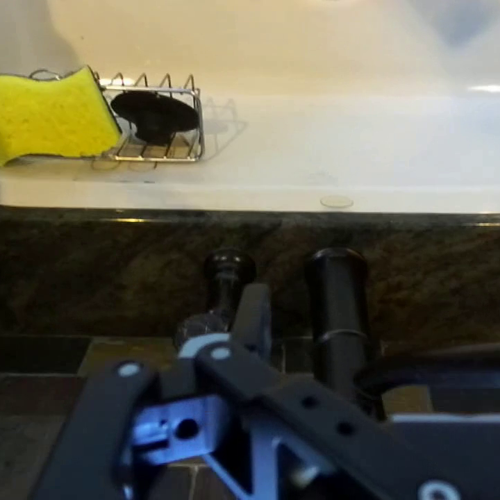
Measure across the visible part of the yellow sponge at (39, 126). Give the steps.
Actual size ~ 6.5 cm
Endpoints: (34, 80), (42, 153)
Apparent size = sqrt((42 - 34)**2 + (153 - 80)**2) = 73 px
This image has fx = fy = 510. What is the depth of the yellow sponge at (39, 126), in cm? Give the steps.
Depth = focal length * actual size / apparent size = 510 * 6.5 / 73 = 45.4 cm
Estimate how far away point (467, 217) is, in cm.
46.2
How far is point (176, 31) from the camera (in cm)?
56.5
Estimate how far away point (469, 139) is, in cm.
55.6
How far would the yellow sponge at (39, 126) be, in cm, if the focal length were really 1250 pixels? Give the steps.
Depth = focal length * actual size / apparent size = 1250 * 6.5 / 73 = 111.3 cm
